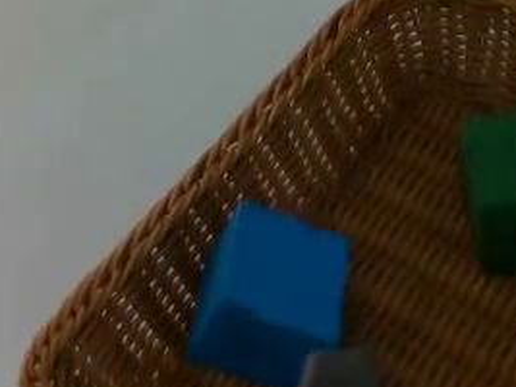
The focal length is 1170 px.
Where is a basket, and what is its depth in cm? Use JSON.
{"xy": [505, 370], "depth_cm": 49.0}
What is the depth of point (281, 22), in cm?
65.2
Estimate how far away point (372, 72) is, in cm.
57.3
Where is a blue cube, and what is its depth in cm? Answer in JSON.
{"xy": [279, 269], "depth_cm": 46.4}
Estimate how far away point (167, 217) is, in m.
0.494
